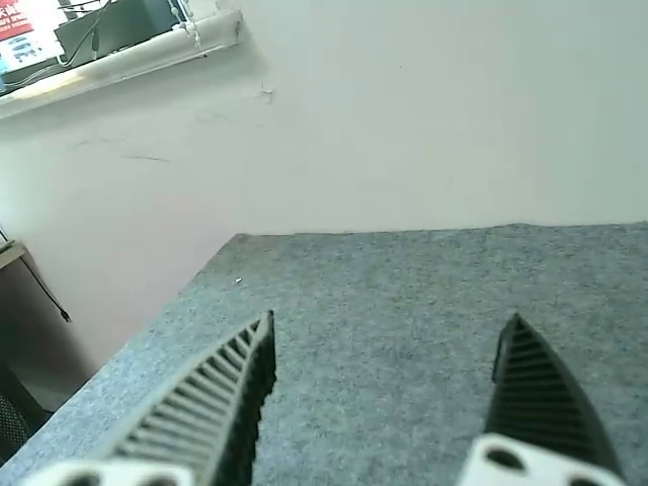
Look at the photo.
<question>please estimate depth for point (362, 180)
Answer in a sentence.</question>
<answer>From the lens, point (362, 180) is about 0.526 m away.</answer>
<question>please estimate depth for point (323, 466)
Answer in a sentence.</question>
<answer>From the lens, point (323, 466) is about 0.302 m away.</answer>
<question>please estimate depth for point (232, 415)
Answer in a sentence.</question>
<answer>From the lens, point (232, 415) is about 0.087 m away.</answer>
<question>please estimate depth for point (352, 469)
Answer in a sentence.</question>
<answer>From the lens, point (352, 469) is about 0.294 m away.</answer>
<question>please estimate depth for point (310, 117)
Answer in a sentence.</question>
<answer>From the lens, point (310, 117) is about 0.511 m away.</answer>
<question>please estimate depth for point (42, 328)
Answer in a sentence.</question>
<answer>From the lens, point (42, 328) is about 1.120 m away.</answer>
